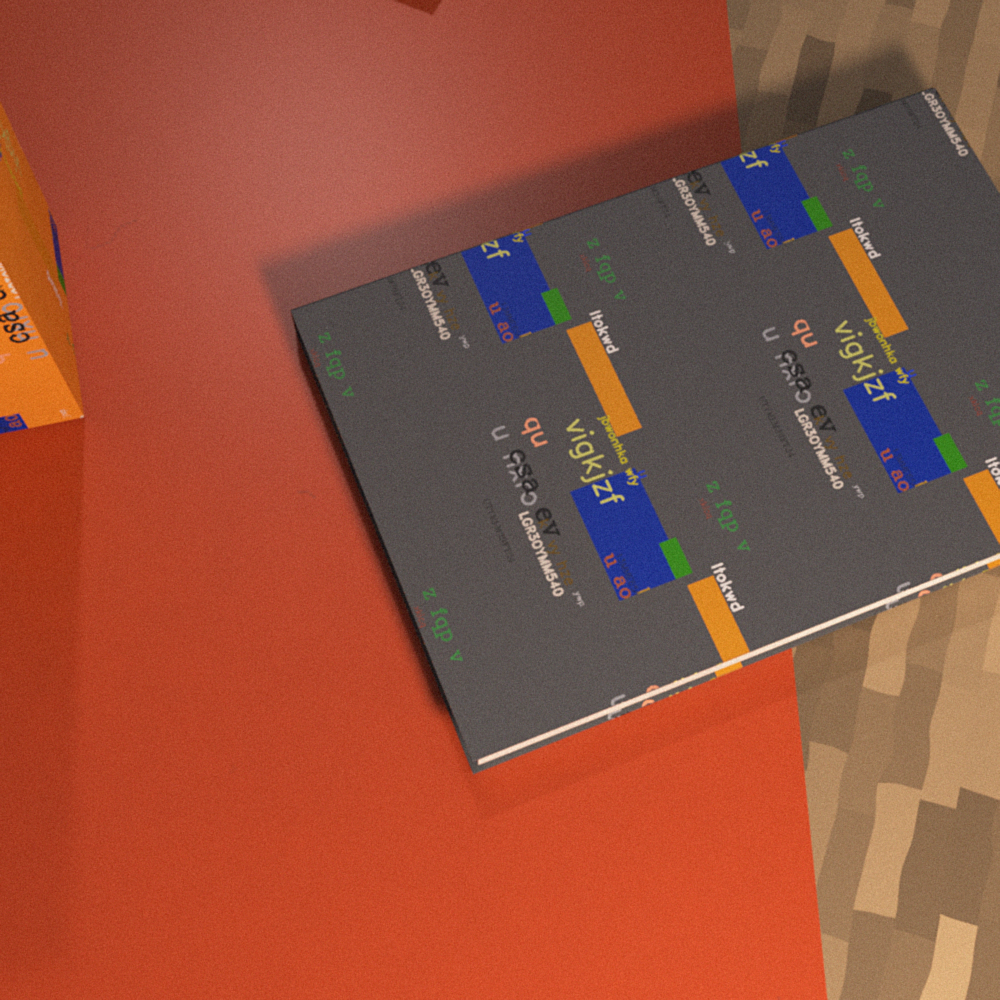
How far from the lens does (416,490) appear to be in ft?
1.360

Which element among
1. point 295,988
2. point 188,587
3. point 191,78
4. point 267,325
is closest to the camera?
point 295,988

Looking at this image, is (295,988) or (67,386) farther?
(67,386)

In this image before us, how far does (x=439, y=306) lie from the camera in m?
0.435

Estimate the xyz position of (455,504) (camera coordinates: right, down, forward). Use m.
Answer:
(-0.011, 0.001, 0.413)

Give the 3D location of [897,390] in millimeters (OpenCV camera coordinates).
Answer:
(103, -28, 426)

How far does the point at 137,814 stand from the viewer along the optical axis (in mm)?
397

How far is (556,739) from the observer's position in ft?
1.322

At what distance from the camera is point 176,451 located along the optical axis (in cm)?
43.4

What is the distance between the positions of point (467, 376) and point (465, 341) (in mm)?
10

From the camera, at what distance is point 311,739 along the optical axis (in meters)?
0.404

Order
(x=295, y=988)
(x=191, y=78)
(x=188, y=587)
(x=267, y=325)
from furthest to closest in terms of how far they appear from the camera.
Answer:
(x=191, y=78) > (x=267, y=325) > (x=188, y=587) > (x=295, y=988)

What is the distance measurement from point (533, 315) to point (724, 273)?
0.053 metres

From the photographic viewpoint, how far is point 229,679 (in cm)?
41.0

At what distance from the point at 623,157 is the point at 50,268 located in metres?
0.163

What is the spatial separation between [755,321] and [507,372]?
6.7cm

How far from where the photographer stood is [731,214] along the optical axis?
44.6cm

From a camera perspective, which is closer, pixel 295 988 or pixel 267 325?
pixel 295 988

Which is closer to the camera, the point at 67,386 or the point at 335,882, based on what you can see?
the point at 335,882

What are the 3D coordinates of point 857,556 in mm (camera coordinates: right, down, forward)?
(89, 14, 408)

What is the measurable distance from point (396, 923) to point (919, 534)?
0.526 ft

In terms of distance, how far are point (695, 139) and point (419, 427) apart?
125 mm

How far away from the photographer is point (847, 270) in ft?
1.442
